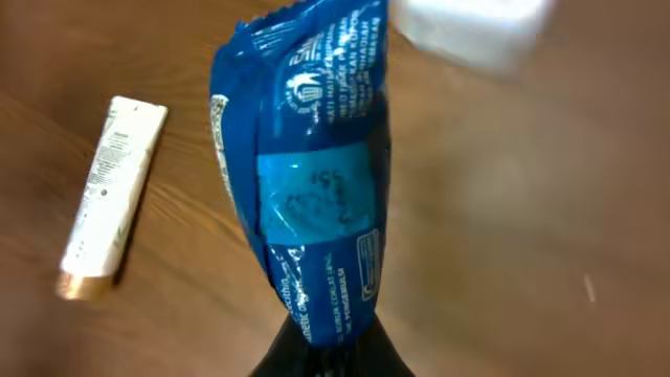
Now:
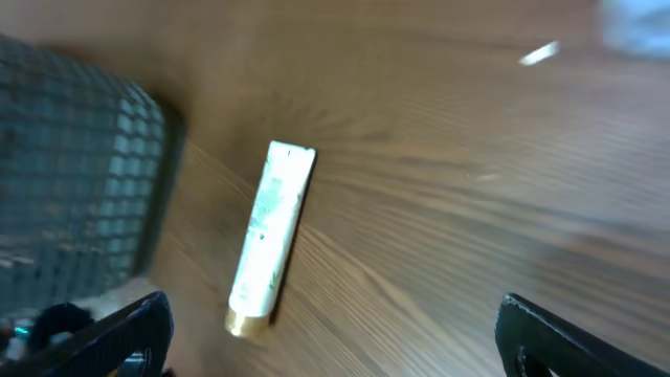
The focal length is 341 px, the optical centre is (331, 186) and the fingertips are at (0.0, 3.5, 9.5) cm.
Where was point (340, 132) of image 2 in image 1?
[196, 89]
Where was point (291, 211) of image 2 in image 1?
[139, 165]
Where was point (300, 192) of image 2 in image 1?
[150, 147]
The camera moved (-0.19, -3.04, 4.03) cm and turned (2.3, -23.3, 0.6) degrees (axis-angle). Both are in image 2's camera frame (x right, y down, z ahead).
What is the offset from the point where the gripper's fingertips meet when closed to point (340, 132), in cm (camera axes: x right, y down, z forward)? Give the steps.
Match in image 1: (196, 89)
Lens distortion: small
Without the rotation = (196, 89) rotated by (-2.3, 23.3, -0.6) degrees = (341, 111)
Disparity in y = 111 - 132 = -21 px
Pixels from centre = 111 - 186 = -75 px
Depth = (focal length * move down - pixels from centre * move ahead) / disparity = (341 * (-3.04) - (-75) * 4.03) / (-21) = (-1036.64 - (-302.25)) / (-21) = -734.39 / (-21) = 35.0 cm
Right of the camera = (x - centre x) * depth / focal length = (340 - 331) * 35.0 / 341 = 0.9 cm
Down from the camera = (y - centre y) * depth / focal length = (132 - 186) * 35.0 / 341 = -5.5 cm
From the fingertips = (right, down, depth) - fingertips = (0.9, -5.5, 35.0) - (0.0, 3.5, 9.5) = (0.9, -9.0, 25.5) cm
Between the fingers? no
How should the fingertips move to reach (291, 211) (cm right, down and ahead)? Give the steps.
Match in image 1: (139, 165)
Lens distortion: small
Without the rotation = (139, 165) rotated by (-2.3, 23.3, -0.6) degrees = (295, 182)
Disparity in y = 182 - 211 = -29 px
Pixels from centre = 182 - 186 = -4 px
Depth = (focal length * move down - pixels from centre * move ahead) / disparity = (341 * (-3.04) - (-4) * 4.03) / (-29) = (-1036.64 - (-16.12)) / (-29) = -1020.52 / (-29) = 35.2 cm
Right of the camera = (x - centre x) * depth / focal length = (291 - 331) * 35.2 / 341 = -4.1 cm
Down from the camera = (y - centre y) * depth / focal length = (211 - 186) * 35.2 / 341 = 2.6 cm
From the fingertips = (right, down, depth) - fingertips = (-4.1, 2.6, 35.2) - (0.0, 3.5, 9.5) = (-4.1, -0.9, 25.7) cm
Between the fingers? no
